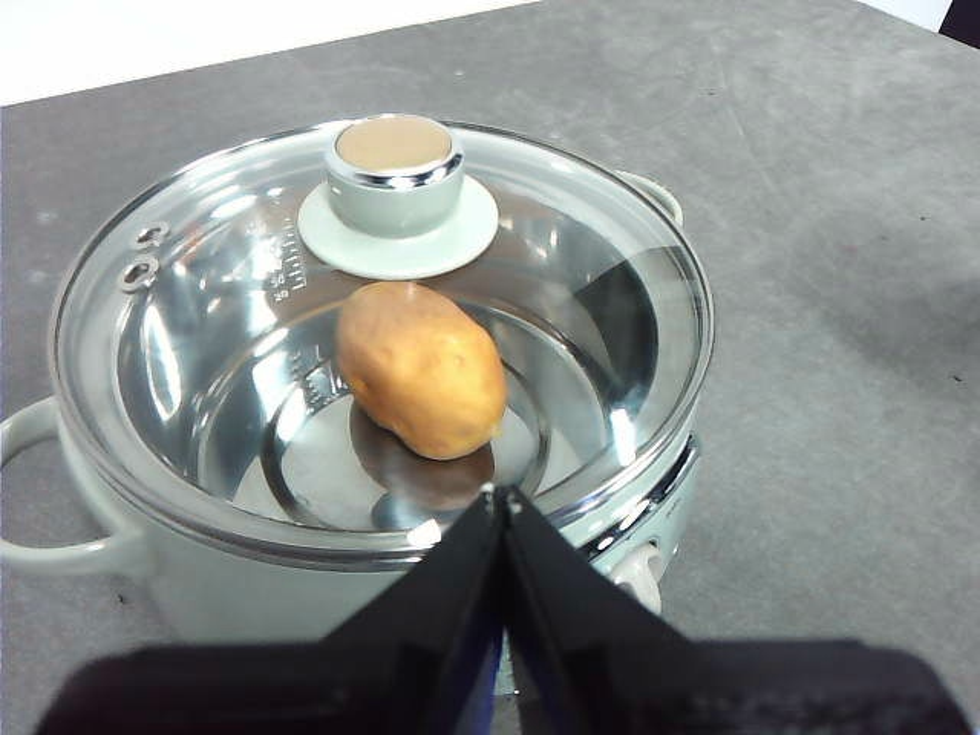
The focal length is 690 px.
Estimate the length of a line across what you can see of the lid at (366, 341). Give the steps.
Physical span ~ 23.3 cm
Endpoints: (64, 415), (695, 262)
Span in pixels = sqrt((695 - 64)**2 + (415 - 262)**2) = 649 px
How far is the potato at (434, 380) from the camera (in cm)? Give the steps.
Physical span ~ 8.8 cm
Endpoints: (345, 301), (493, 432)
Span in pixels = sqrt((493 - 345)**2 + (432 - 301)**2) = 198 px
Depth = focal length * physical span / span in pixels = 690 * 8.8 / 198 = 30.7 cm
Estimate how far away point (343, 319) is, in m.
0.307
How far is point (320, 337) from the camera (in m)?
0.351
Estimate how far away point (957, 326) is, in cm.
46.6
